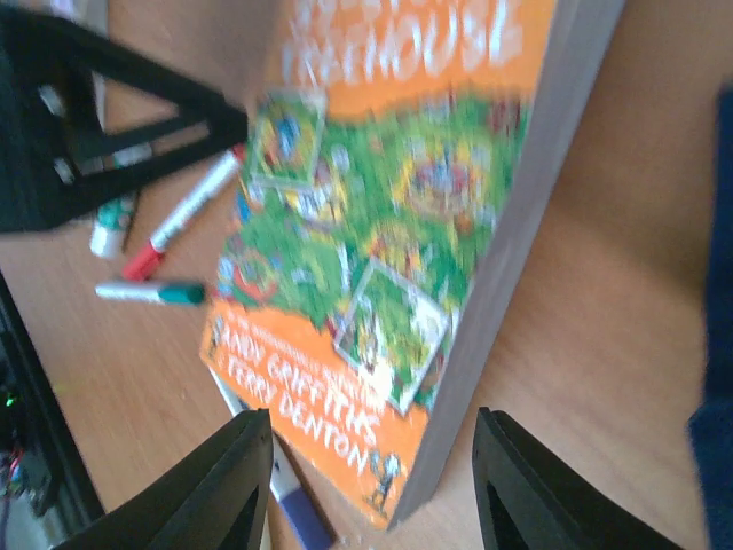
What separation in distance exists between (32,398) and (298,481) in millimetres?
356

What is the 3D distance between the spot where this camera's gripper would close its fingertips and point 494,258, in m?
0.07

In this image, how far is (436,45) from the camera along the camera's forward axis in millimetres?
138

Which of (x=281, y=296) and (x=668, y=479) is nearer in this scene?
(x=668, y=479)

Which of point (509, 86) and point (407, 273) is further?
point (407, 273)

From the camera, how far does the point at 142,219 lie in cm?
30.4

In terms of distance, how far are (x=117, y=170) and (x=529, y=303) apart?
14.9 cm

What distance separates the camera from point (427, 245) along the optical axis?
14.2cm

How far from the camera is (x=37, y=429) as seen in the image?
41.2 centimetres

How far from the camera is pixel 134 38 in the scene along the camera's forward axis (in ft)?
1.01

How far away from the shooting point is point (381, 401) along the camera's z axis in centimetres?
15.4

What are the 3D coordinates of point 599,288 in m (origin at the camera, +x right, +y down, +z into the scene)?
(0.071, 0.004, 0.136)

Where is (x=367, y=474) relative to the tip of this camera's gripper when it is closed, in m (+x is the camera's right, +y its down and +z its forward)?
(-0.001, 0.037, 0.062)

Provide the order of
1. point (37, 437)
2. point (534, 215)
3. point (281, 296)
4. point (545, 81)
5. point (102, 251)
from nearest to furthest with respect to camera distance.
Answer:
point (545, 81) < point (534, 215) < point (281, 296) < point (102, 251) < point (37, 437)

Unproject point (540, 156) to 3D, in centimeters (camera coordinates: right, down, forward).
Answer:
(5.2, -3.5, 13.3)

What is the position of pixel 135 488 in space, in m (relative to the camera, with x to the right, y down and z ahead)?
(-0.165, 0.153, 0.316)

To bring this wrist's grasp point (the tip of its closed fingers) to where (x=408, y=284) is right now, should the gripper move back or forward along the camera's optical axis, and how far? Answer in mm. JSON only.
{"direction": "forward", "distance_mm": 52}

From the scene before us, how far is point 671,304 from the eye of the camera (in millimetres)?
125

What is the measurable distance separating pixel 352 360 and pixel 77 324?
1.038ft

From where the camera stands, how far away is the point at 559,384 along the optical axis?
143 mm

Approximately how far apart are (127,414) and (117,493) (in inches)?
2.60

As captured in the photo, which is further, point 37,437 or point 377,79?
point 37,437

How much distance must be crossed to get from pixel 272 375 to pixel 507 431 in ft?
0.43

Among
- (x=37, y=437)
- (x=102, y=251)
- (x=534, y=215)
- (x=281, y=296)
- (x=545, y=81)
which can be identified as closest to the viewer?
(x=545, y=81)

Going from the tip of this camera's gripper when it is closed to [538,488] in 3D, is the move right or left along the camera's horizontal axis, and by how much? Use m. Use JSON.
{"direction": "right", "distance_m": 0.023}

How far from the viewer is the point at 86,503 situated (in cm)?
36.8

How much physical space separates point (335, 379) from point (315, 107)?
105 mm
